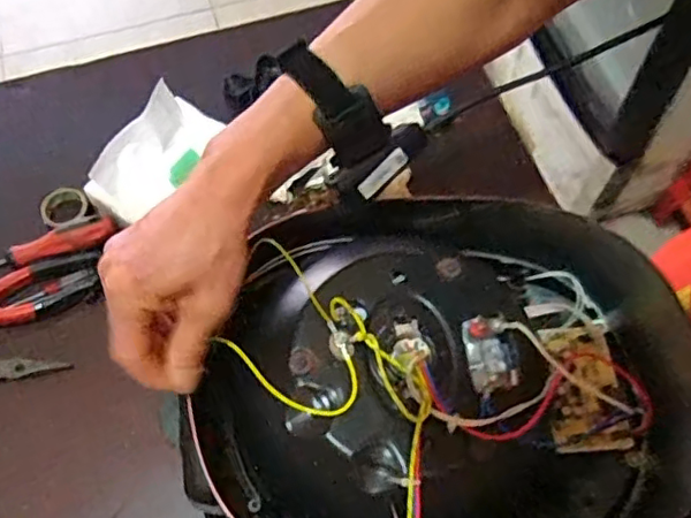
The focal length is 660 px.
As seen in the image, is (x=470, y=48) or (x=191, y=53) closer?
(x=470, y=48)

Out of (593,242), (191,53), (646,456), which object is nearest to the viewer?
(646,456)

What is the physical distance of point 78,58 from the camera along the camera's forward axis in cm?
179.7

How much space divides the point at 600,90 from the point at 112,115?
92.8 cm

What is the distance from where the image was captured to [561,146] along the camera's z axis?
4.844 feet

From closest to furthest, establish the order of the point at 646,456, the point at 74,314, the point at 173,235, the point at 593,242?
the point at 173,235 → the point at 646,456 → the point at 593,242 → the point at 74,314

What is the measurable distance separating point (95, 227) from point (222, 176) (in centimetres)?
30.8

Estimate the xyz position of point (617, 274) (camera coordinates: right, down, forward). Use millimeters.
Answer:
(231, 13, 569)

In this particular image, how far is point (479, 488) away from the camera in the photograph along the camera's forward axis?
1.740 ft

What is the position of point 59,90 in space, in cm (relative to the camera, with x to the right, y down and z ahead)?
(-34.2, -20.1, 78.6)

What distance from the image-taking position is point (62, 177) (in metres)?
0.81

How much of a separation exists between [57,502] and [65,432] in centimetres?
6.4

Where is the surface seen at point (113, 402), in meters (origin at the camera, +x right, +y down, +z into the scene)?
(-0.216, 0.133, 0.607)

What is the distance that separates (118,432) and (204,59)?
18.26 inches

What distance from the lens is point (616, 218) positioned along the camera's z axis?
153.6cm

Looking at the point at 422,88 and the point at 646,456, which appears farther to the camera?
the point at 646,456

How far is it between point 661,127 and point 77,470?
117.4cm

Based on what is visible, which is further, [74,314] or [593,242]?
[74,314]

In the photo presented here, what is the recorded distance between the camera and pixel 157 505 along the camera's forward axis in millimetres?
550

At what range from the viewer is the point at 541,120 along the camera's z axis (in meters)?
1.51

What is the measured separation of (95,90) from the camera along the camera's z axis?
31.36 inches

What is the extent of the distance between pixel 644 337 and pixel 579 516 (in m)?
0.16

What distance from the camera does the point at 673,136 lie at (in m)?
1.30
